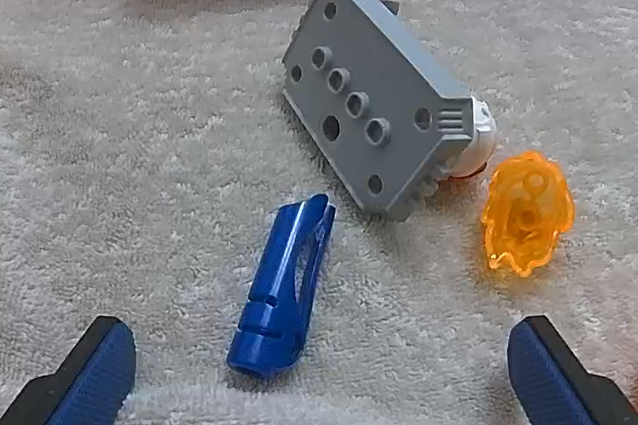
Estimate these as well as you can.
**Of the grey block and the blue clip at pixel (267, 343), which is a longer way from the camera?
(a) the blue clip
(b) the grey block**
b

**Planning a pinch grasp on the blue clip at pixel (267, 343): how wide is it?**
15mm

